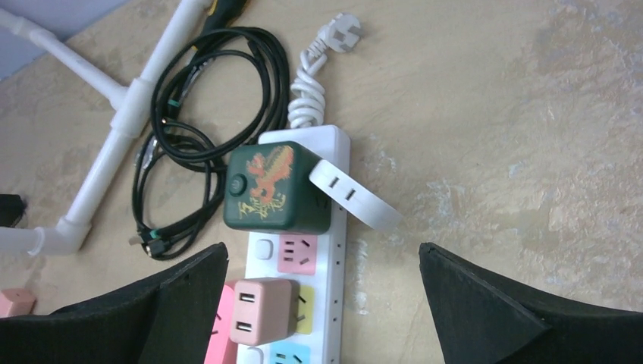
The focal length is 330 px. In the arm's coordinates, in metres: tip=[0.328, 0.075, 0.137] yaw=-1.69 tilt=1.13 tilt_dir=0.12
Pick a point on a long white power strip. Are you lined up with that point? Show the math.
Long white power strip: at (313, 346)
Spot straight below the gripper: (394, 257)
Gap right in the picture ≈ -0.055 m
Gap up in the picture ≈ -0.063 m
Picture right, in the arm's axes = (cos(yaw), sin(yaw)) = (cos(-1.69), sin(-1.69)) = (-0.119, -0.993)
Picture up, in the arm's axes = (-sin(yaw), cos(yaw)) = (0.993, -0.119)
Move = gap right × picture right + gap up × picture up = -0.055 × (-0.119, -0.993) + (-0.063) × (0.993, -0.119) = (-0.056, 0.062) m
Goal = tip + move = (0.328, 0.075) + (-0.056, 0.062) = (0.272, 0.137) m
Length of the move = √((-0.056)² + 0.062²) = 0.084 m
Lined up (within 0.02 m)? 0.084 ≥ 0.02, so no
